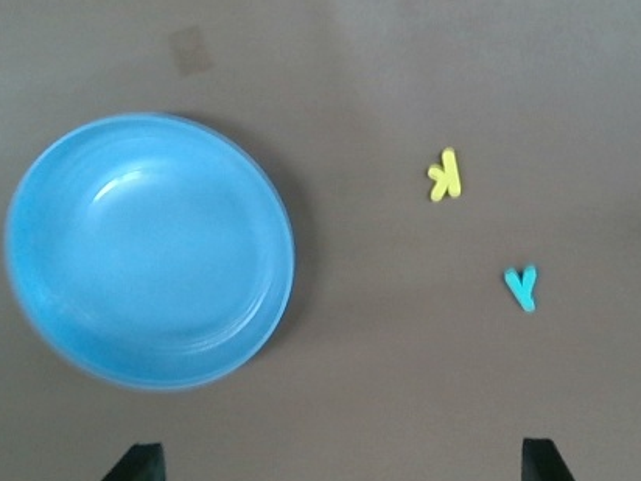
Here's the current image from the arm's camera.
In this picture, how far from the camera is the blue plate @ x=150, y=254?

It's about 0.453 metres away.

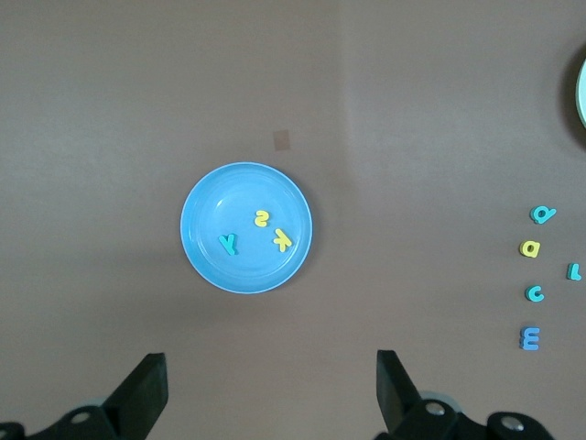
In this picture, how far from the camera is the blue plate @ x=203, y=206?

It's about 0.540 metres away.

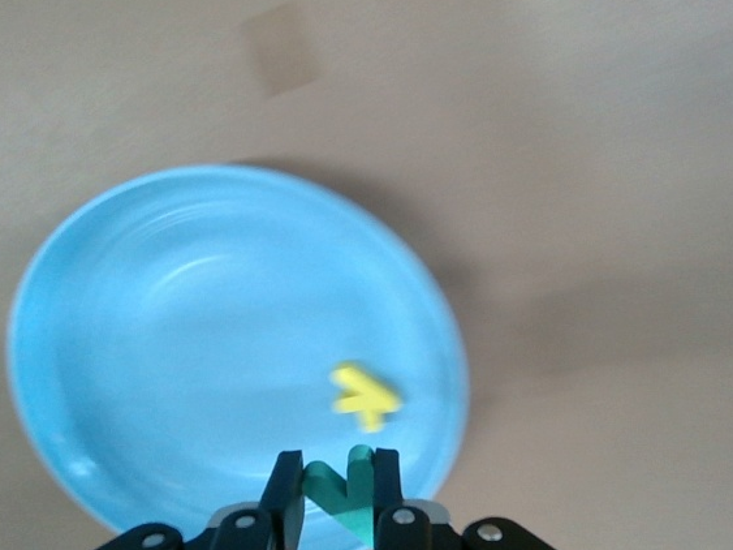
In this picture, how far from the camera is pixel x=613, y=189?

It's about 0.207 metres away.

